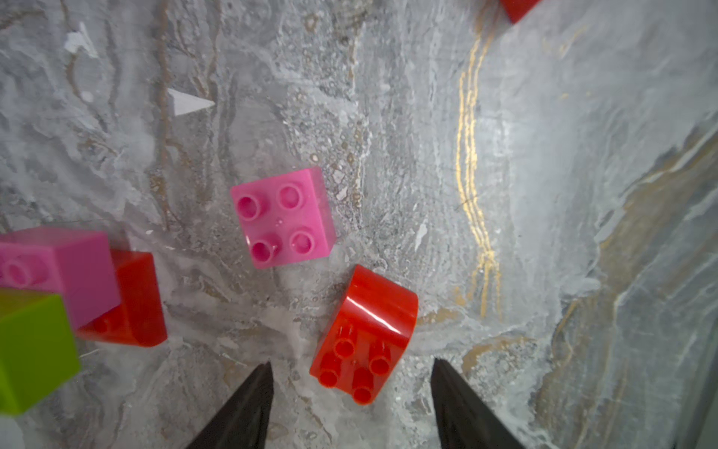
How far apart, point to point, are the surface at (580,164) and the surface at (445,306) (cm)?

7.4 cm

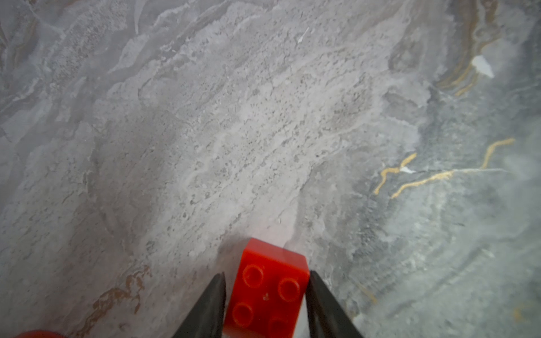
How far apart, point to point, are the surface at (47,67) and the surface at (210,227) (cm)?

15.4 cm

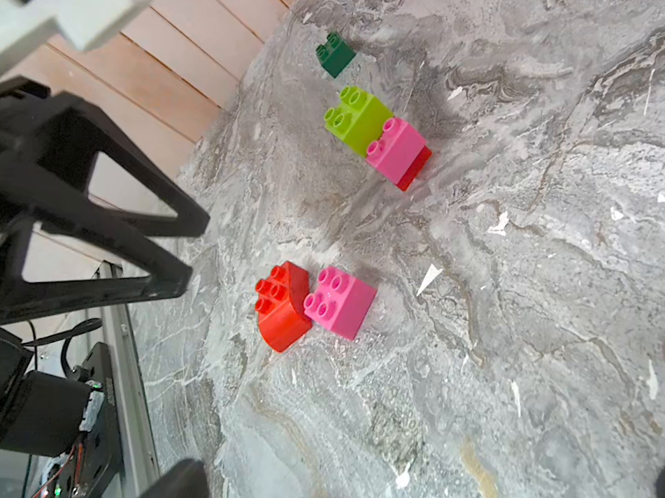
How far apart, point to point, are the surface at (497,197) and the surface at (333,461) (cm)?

16.0 cm

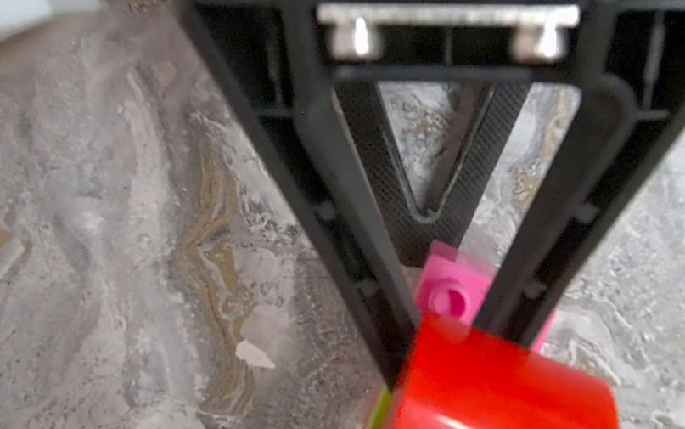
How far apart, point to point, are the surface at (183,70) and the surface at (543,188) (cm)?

12.3 cm

